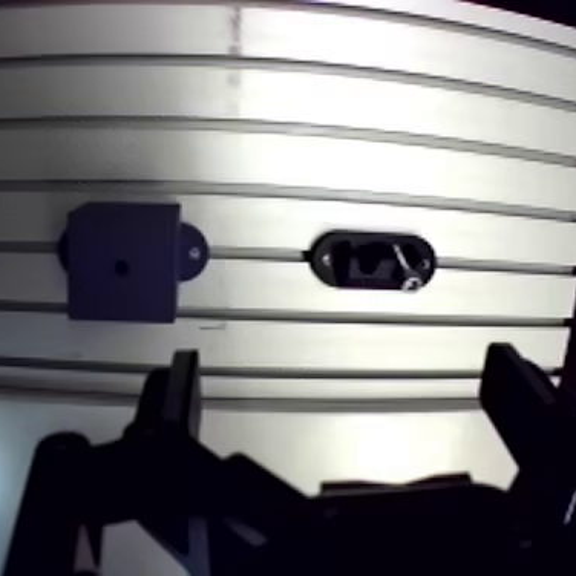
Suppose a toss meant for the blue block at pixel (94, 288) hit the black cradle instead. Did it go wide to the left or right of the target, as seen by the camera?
right
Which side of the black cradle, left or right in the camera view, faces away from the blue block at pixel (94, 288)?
right
